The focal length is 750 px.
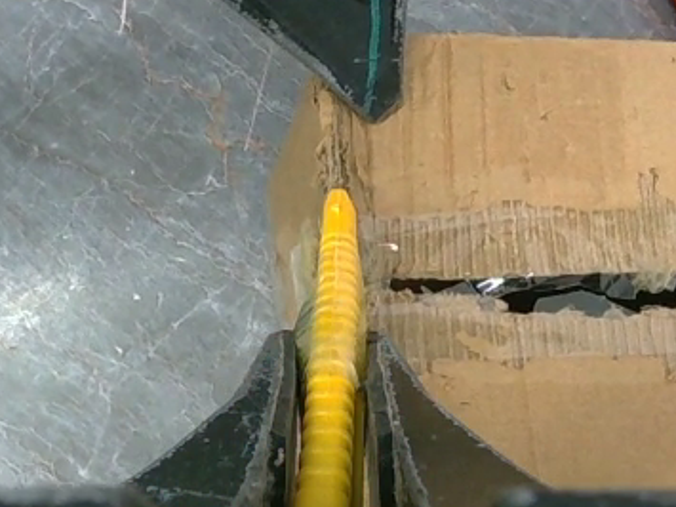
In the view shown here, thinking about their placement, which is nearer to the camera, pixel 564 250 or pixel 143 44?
pixel 564 250

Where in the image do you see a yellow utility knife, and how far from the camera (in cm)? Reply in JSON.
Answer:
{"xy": [341, 252], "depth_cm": 15.6}

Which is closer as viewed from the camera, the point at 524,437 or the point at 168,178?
the point at 524,437

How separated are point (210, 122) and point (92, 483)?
0.599ft

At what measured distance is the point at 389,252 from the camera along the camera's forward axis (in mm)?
205

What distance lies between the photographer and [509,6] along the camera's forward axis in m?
0.43

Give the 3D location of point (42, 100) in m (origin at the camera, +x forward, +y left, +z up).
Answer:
(0.370, 0.146, 0.076)

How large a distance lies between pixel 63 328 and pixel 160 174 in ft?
0.29

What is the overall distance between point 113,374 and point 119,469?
0.04 m

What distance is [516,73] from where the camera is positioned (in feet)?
0.72

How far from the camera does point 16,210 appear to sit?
1.165 ft

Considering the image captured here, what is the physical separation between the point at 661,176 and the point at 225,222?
214 millimetres

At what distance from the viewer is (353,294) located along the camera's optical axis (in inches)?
5.65

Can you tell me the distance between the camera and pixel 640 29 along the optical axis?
1.460 ft

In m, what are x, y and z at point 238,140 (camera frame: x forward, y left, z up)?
(0.383, 0.051, 0.058)

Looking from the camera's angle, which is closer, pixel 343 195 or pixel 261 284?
pixel 343 195

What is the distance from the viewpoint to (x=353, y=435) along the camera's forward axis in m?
0.12

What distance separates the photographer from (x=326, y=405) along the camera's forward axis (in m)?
0.12
